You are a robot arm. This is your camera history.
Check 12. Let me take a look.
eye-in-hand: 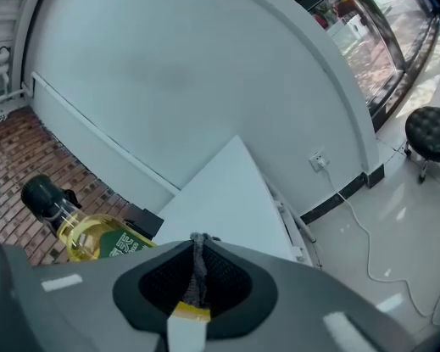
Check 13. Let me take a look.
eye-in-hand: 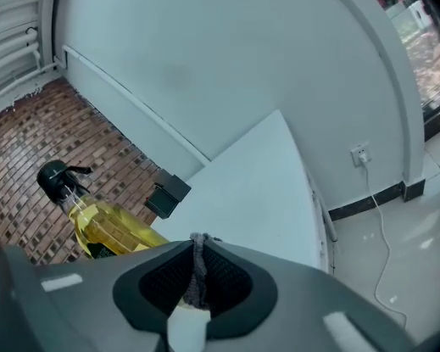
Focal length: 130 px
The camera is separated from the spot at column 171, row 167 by 846mm.
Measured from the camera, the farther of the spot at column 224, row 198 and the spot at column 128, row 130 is the spot at column 128, row 130.
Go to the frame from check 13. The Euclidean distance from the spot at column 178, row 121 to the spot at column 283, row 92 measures 470mm.
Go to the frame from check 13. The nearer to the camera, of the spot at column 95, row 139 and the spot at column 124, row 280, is the spot at column 124, row 280.
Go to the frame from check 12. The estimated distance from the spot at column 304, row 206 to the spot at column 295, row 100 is 548mm.
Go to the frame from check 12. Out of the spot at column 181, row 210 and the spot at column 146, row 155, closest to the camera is the spot at column 181, row 210.
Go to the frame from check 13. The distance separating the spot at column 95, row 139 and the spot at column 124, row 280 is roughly 1057mm.
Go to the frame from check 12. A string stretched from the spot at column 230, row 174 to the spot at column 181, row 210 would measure 213mm.
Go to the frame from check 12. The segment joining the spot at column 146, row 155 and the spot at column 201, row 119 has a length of 325mm.
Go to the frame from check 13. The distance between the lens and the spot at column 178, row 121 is 584mm.
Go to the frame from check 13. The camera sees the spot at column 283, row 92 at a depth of 366mm.
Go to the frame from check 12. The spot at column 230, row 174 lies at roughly 298mm from the camera.
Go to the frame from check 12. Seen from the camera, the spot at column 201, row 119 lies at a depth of 460mm.
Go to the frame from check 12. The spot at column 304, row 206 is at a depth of 660mm.
